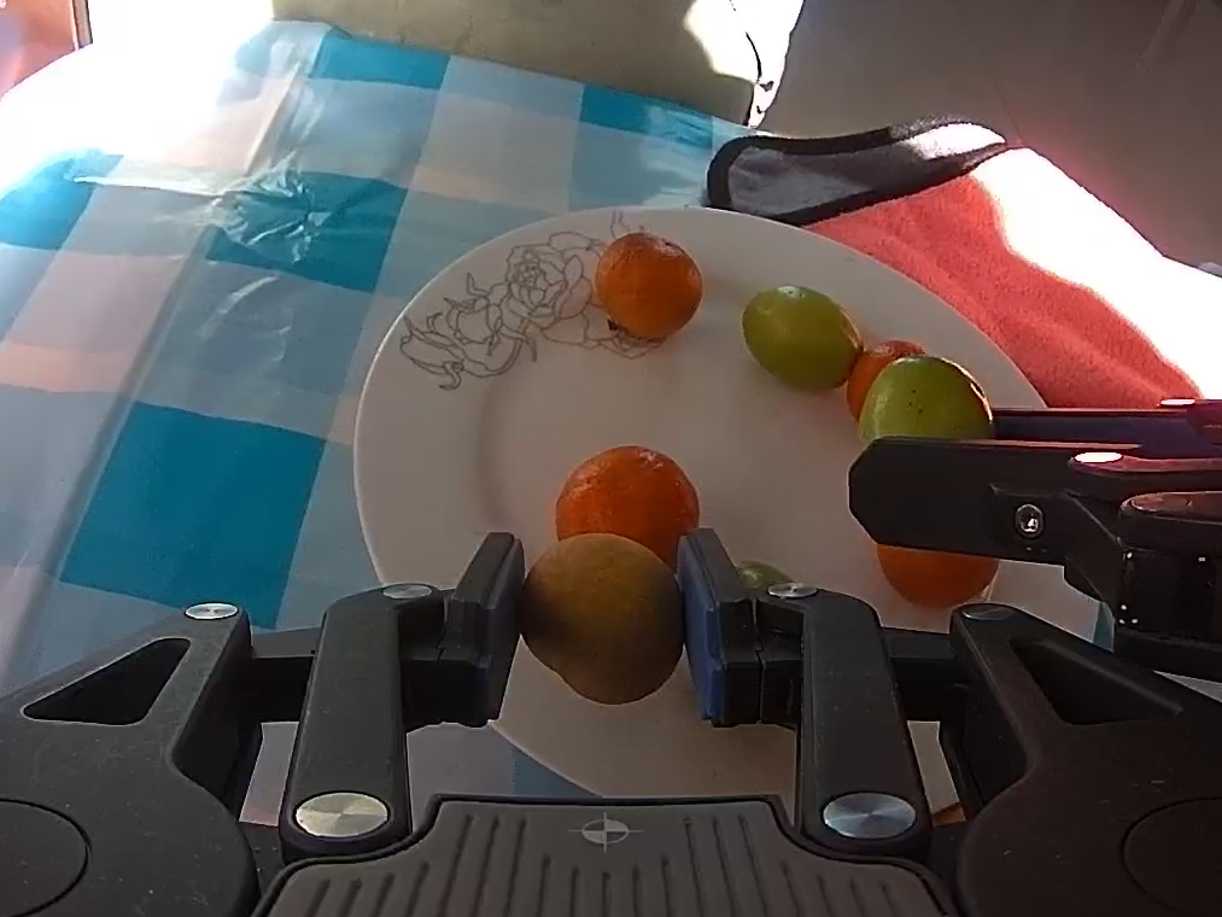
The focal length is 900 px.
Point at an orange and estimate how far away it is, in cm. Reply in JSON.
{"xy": [649, 284], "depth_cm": 25.3}
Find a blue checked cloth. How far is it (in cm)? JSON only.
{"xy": [148, 372], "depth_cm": 22.6}
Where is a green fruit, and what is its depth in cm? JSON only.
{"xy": [799, 336], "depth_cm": 25.0}
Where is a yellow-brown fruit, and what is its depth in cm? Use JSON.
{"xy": [603, 617], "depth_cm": 13.4}
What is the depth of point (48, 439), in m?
0.204
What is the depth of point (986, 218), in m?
0.318
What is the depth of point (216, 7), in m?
0.356
